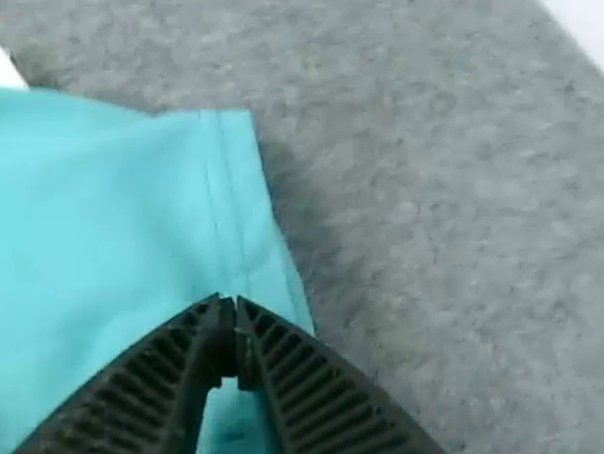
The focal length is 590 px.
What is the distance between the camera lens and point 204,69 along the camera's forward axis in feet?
0.760

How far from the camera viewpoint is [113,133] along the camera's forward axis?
0.173m

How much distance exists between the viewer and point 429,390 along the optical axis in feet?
0.647

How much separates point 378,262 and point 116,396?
132mm

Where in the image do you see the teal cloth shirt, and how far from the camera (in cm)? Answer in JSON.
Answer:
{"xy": [27, 266], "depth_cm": 15.4}

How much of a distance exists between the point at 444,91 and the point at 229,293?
13.9cm

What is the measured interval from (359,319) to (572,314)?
78mm

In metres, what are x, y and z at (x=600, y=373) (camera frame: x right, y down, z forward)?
(0.104, 0.051, 0.210)

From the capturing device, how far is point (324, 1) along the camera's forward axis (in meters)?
0.253

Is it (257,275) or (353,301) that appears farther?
(353,301)

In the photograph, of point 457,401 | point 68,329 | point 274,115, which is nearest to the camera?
point 68,329

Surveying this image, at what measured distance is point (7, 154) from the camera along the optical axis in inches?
6.56

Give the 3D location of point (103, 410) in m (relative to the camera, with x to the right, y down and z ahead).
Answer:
(-0.031, 0.029, 0.092)

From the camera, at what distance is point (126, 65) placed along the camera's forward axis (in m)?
0.226

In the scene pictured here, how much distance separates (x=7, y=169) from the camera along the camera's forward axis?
16.4 cm

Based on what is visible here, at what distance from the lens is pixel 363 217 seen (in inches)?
8.63

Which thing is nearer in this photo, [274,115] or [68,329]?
[68,329]

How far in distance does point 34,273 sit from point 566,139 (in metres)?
0.206
